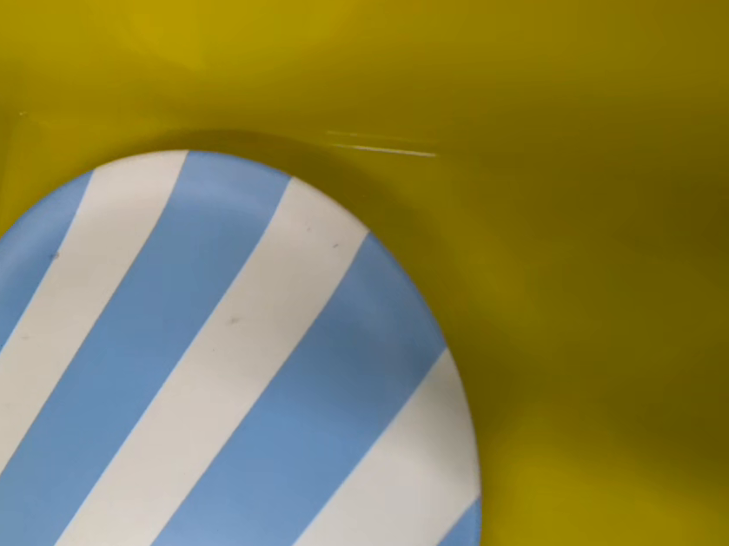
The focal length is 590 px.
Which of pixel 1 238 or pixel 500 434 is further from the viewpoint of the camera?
pixel 1 238

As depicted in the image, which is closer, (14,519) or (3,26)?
(3,26)

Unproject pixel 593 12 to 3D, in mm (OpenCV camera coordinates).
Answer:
(38, -43, 133)

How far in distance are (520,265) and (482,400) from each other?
1.48 inches

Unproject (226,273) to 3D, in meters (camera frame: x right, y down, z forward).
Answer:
(-0.044, 0.000, 0.187)

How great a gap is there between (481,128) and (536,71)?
0.029 meters

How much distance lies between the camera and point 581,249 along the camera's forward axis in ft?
0.623

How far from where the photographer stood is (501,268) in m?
0.191

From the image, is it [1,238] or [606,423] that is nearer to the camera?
[606,423]

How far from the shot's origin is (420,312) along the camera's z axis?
17.5cm

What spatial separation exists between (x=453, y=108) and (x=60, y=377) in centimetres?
14.9

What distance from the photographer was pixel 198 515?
0.178m

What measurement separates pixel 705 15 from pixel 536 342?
0.271 feet

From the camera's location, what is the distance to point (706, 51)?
5.50 inches

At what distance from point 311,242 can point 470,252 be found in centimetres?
4.6

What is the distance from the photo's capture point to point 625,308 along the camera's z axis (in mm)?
186

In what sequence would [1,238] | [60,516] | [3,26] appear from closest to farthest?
[3,26]
[60,516]
[1,238]

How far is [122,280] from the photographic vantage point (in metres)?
0.191

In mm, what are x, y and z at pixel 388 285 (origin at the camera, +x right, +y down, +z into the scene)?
(5, 4, 178)

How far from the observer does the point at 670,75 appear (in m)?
0.148

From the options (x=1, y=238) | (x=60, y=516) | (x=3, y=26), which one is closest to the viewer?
(x=3, y=26)

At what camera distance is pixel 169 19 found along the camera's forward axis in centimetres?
14.8

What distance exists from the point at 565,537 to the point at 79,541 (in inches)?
5.96
